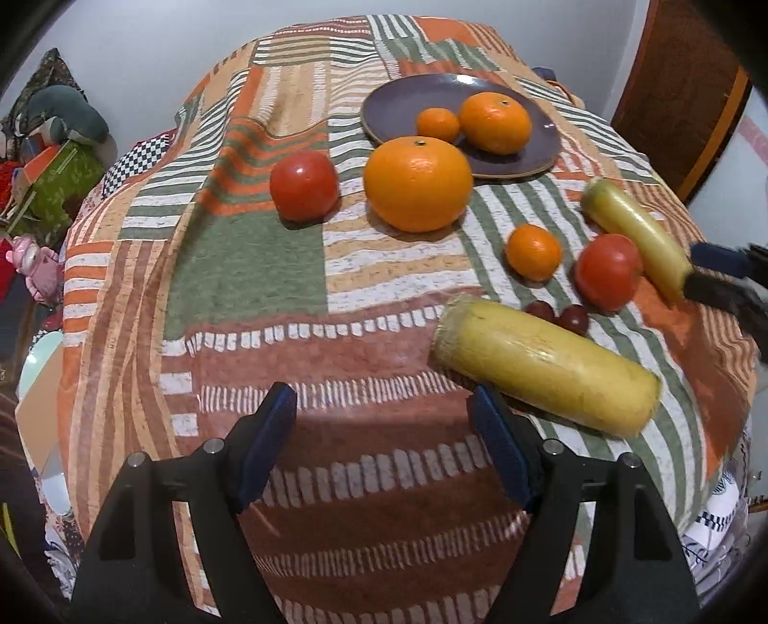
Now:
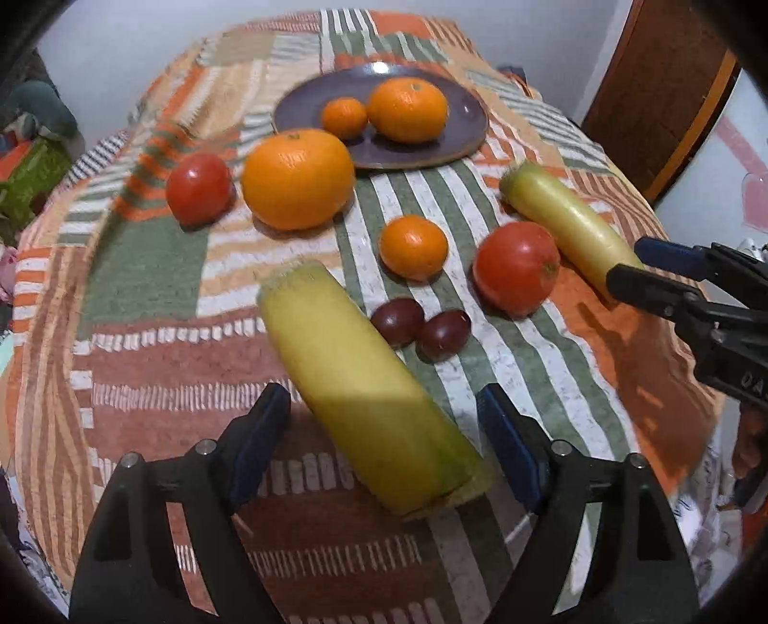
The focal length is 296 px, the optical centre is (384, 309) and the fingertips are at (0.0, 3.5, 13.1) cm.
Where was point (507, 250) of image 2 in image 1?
[606, 259]
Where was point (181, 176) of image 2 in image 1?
[287, 172]
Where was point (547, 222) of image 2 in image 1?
[622, 232]
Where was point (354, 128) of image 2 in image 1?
[449, 137]
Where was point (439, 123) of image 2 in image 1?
[526, 137]
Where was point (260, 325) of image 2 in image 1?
[406, 321]
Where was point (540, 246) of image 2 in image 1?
[629, 256]
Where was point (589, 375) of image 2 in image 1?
[664, 358]
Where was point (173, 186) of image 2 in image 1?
[278, 182]
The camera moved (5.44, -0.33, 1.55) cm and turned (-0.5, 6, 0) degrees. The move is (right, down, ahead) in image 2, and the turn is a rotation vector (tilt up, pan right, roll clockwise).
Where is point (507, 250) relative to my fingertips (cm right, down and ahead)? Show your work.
Same point in image 1: (606, 259)
Lens distortion: too large to triangulate
Depth by eye ≈ 12.3 cm
Right of the camera ≈ 5.5 cm
Down from the camera ≈ -2.7 cm
Offset = (right, down, depth) - fingertips = (5.5, -2.7, 12.3) - (0.0, 3.5, 13.1) = (5.5, -6.2, -0.8) cm
Is that point where the fingertips would close? no
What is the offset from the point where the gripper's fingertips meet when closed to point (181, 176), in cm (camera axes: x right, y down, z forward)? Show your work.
Same point in image 1: (287, 172)
Lens distortion: too large to triangulate
Depth by eye ≈ 14.4 cm
Right of the camera ≈ -13.2 cm
Down from the camera ≈ -8.7 cm
Offset = (right, down, depth) - fingertips = (-13.2, -8.7, 14.4) - (0.0, 3.5, 13.1) = (-13.2, -12.2, 1.3) cm
Is that point where the fingertips would close? no
